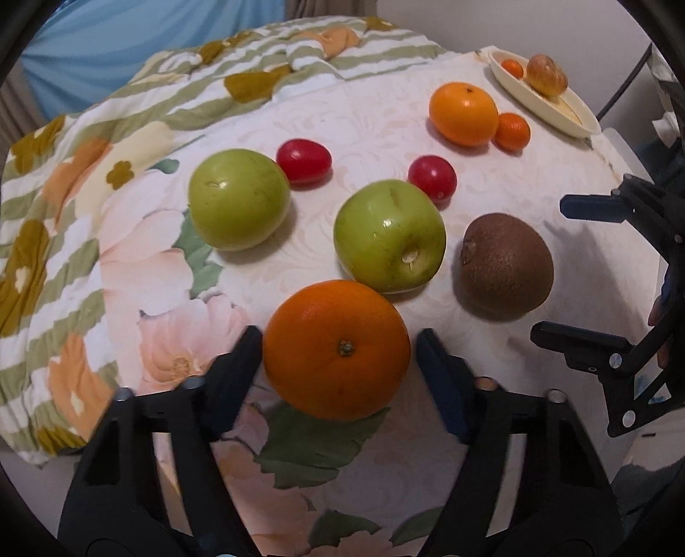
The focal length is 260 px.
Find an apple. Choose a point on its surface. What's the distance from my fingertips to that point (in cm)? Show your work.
Where the fingertips would meet: at (340, 331), depth: about 13.1 cm
Apple: at (388, 231), depth: about 10.1 cm
Ahead = object depth - fingertip depth = 10.1 - 13.1 = -3.0 cm
Right of the fingertips: about 1.9 cm
Down from the fingertips: about -4.7 cm
Straight-line distance = sqrt(ahead^2 + right^2 + down^2) = sqrt((-3.0)^2 + 1.9^2 + (-4.7)^2) = 5.9 cm
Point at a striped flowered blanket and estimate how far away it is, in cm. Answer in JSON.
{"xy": [234, 78], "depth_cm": 46.1}
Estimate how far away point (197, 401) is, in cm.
6.3
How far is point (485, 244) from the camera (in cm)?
11.2
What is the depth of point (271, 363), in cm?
9.0
